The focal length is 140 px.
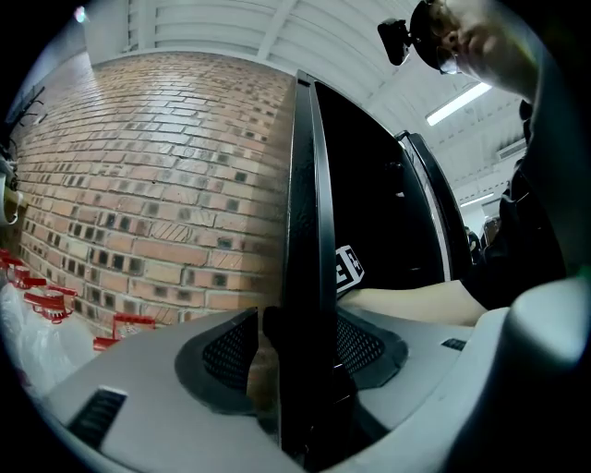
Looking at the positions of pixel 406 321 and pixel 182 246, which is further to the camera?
pixel 182 246

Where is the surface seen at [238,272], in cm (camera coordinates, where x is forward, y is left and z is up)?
(38.7, 17.1, -11.1)

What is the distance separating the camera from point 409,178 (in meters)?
0.299

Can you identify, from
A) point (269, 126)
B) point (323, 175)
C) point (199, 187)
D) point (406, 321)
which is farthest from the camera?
point (269, 126)

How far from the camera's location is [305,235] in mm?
96

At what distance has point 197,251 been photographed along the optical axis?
0.347m

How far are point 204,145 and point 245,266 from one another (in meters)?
0.476

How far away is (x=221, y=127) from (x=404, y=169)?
697 millimetres

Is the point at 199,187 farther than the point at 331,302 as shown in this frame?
Yes

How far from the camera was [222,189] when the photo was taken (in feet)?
1.373

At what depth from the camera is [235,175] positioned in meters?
0.449

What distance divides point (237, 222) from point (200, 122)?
493 millimetres

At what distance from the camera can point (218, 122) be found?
1.522 feet

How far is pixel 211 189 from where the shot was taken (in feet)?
1.323

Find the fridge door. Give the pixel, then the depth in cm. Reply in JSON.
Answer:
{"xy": [309, 222], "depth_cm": 9.8}

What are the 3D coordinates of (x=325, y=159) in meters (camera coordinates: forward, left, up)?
(0.115, -0.026, 0.068)

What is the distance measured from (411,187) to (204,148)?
0.686m

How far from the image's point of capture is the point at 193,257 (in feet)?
1.114
